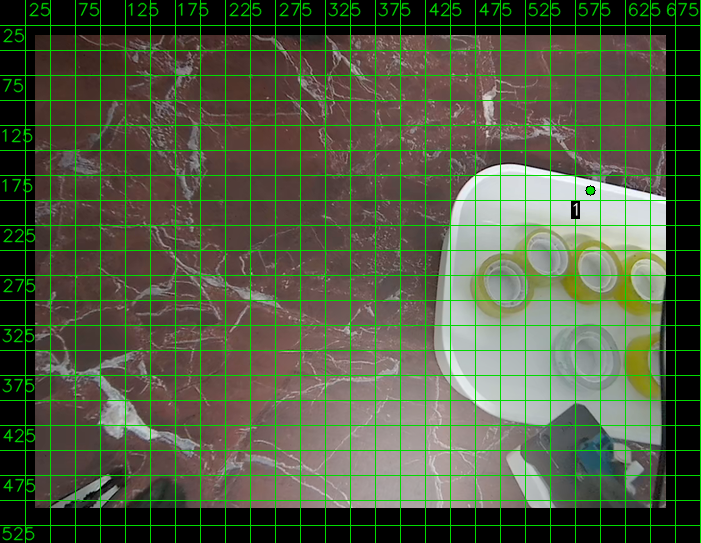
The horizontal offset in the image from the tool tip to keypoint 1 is 15.5 cm to the right.
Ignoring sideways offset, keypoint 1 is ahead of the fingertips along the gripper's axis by 23.5 cm.
